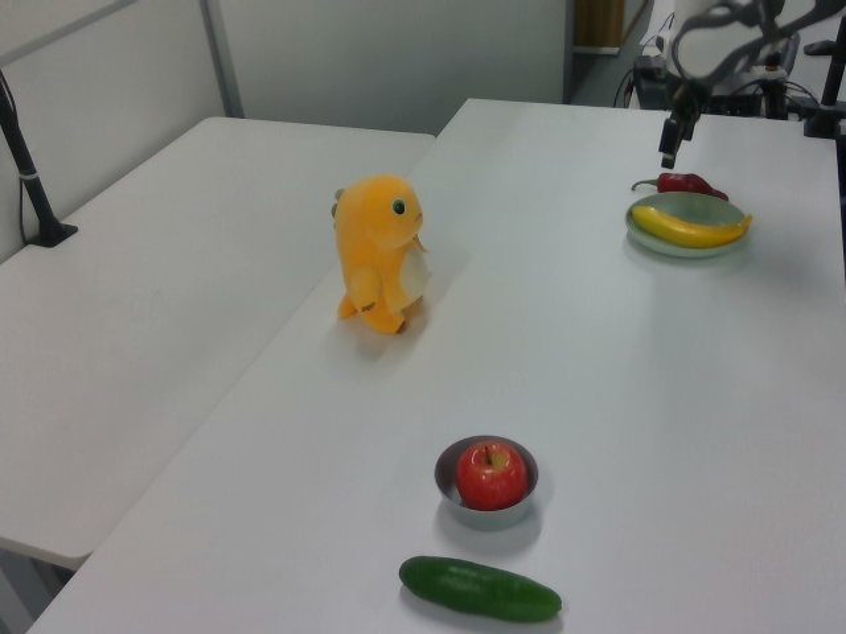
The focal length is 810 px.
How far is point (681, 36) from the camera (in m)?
1.147
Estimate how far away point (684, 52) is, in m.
1.143
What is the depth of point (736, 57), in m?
1.098
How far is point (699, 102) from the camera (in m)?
1.313
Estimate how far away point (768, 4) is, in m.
1.032
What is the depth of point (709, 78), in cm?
114.4
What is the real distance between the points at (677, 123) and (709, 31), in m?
0.225
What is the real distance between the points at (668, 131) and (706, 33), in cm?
23.6
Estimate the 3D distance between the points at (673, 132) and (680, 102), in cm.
4.9
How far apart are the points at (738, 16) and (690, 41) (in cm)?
7.5
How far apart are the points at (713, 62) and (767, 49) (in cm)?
10.0
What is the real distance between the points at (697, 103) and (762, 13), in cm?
27.5
